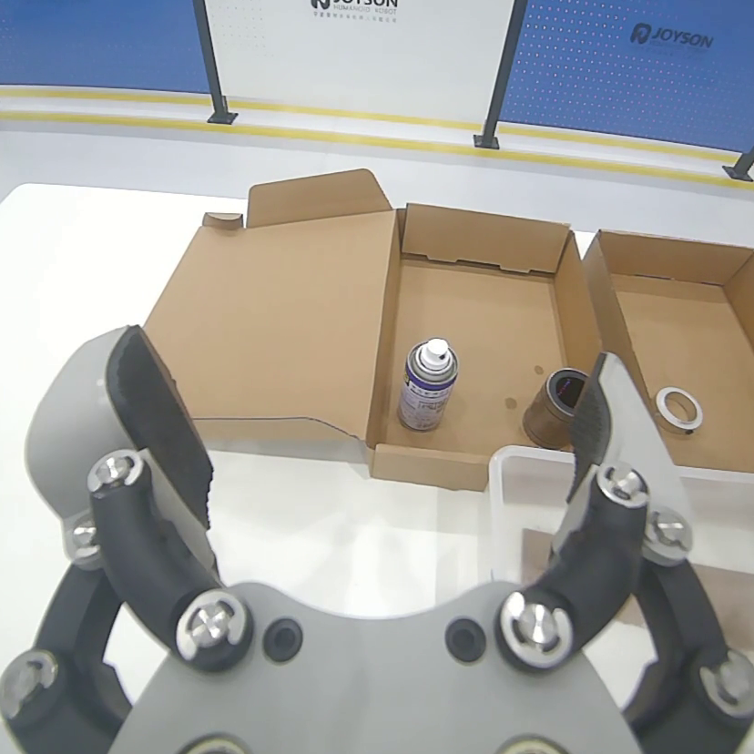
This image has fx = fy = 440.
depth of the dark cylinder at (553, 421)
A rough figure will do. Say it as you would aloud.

Three hundred ninety millimetres.

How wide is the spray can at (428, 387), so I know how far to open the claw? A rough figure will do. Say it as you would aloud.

Forty-one millimetres.

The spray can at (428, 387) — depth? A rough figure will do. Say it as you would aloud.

Three hundred fifty-nine millimetres.

